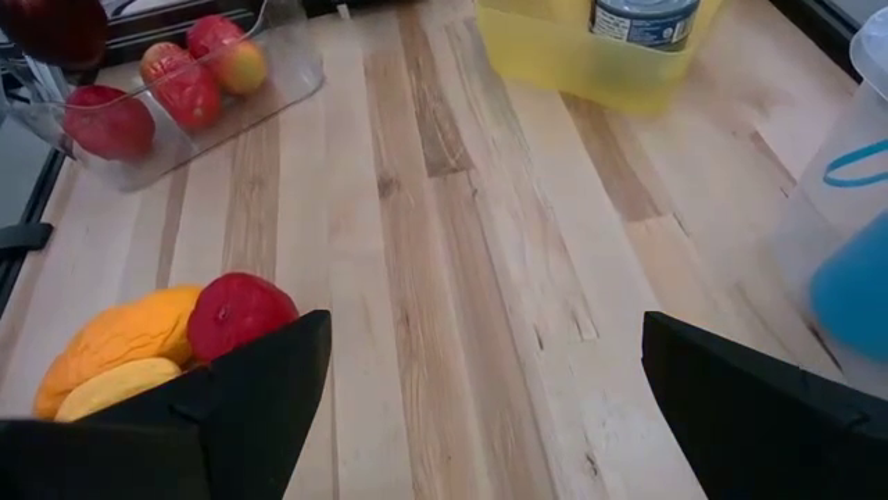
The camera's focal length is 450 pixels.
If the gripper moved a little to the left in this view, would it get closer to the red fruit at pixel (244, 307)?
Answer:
Yes.
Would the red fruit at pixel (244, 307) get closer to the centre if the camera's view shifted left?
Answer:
Yes.
